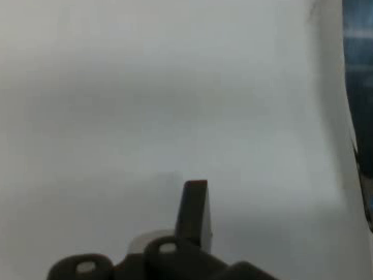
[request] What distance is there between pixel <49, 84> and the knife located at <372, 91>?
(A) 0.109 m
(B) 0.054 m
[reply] A
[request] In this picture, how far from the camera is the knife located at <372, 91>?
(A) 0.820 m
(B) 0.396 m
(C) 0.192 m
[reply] C
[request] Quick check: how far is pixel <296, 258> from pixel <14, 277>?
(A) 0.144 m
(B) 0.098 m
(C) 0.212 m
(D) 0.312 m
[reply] B
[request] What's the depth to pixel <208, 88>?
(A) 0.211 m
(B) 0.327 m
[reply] A
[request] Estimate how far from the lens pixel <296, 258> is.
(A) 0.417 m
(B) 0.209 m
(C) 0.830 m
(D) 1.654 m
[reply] B
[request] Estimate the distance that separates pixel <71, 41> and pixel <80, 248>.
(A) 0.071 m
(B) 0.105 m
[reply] A
